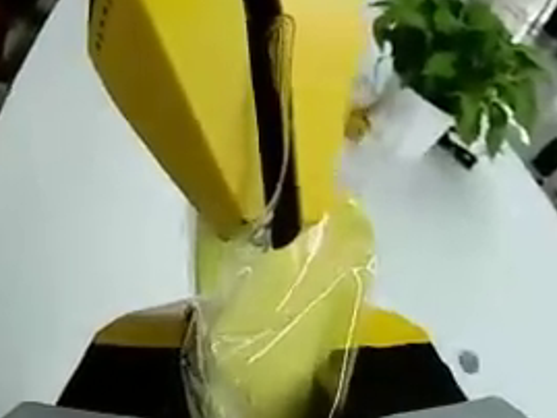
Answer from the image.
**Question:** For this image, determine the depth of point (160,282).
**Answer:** around 42.5 centimetres

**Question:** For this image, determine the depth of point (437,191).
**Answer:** around 78.1 centimetres

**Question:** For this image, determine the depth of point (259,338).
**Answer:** around 8.0 centimetres

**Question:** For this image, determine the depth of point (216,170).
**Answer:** around 6.5 centimetres

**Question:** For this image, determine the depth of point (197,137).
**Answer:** around 6.4 centimetres

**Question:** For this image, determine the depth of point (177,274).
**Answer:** around 44.0 centimetres

